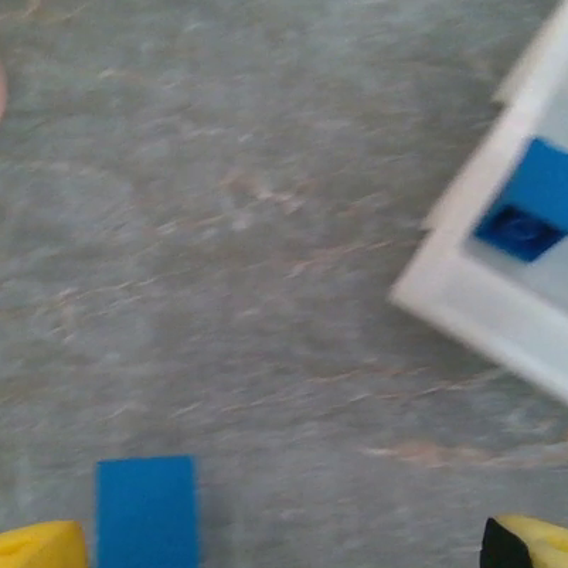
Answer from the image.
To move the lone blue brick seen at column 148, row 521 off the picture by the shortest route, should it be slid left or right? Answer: left
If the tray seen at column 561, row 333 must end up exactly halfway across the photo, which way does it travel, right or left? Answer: left
